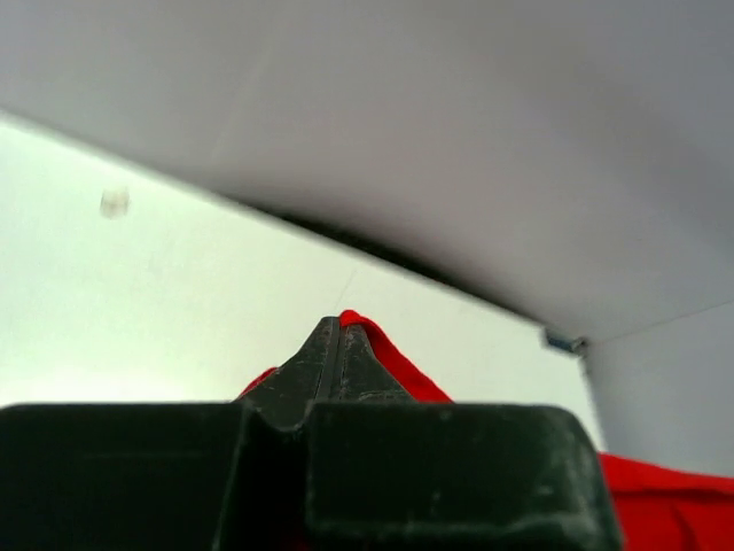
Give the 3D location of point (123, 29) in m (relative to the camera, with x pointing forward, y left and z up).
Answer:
(0.381, 0.201, 0.214)

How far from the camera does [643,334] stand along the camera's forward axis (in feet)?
2.812

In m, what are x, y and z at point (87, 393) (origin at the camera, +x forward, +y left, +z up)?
(0.364, 0.221, -0.092)

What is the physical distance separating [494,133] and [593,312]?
48.6 centimetres

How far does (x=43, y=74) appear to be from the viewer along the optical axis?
41.4 cm

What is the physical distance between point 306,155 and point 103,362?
302 millimetres

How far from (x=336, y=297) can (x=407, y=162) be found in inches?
7.20

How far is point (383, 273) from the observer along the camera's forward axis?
2.038ft

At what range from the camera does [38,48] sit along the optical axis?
0.393 metres

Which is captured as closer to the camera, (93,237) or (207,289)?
(93,237)

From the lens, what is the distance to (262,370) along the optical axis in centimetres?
46.1

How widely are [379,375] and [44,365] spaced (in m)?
0.367

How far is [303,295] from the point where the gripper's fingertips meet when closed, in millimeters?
383

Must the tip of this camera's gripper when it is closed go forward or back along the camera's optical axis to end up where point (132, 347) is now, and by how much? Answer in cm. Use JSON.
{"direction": "forward", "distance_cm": 24.9}

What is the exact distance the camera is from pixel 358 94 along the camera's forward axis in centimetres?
44.4

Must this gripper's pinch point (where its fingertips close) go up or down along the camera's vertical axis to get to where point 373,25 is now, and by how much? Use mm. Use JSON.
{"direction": "up", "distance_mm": 233}

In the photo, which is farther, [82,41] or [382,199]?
[382,199]

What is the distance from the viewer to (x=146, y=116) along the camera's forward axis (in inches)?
18.26

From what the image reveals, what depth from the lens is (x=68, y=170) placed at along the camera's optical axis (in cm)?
42.7

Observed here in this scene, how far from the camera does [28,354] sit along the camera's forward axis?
1.153 ft

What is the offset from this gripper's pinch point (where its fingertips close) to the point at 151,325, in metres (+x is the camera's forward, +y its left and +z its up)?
(0.266, 0.186, -0.025)

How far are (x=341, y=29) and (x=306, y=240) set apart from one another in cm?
25.0

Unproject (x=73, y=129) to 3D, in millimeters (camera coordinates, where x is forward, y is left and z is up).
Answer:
(455, 291, 154)

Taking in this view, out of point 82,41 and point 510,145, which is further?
point 510,145

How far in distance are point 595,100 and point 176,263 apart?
44.4cm

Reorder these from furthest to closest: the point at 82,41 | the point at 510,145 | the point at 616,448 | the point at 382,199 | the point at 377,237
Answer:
the point at 616,448 > the point at 377,237 > the point at 382,199 > the point at 510,145 > the point at 82,41

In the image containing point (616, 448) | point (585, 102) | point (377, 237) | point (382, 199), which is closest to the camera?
point (585, 102)
